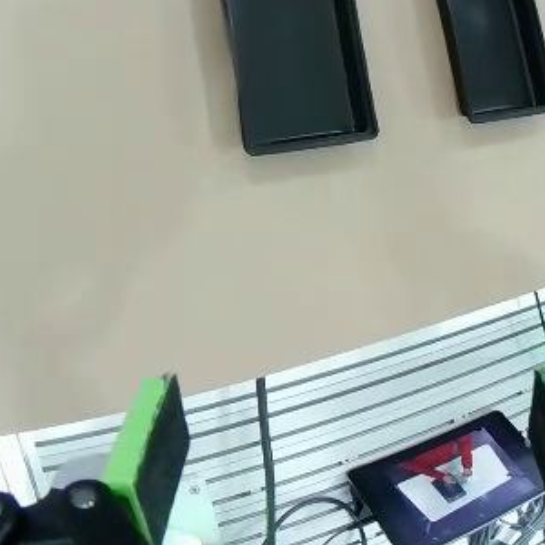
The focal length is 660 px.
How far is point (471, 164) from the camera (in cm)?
73.1
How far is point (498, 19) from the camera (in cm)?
76.9
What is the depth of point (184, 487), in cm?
67.6
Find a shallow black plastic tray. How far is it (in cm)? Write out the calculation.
Pixel: (291, 11)
Endpoints: (234, 59), (360, 41)
Apparent size = √((360 - 234)² + (59 - 41)²) = 127 px
Real size ≈ 12.8 cm
Distance = focal length × real size / apparent size = 660 × 12.8 / 127 = 66.5 cm
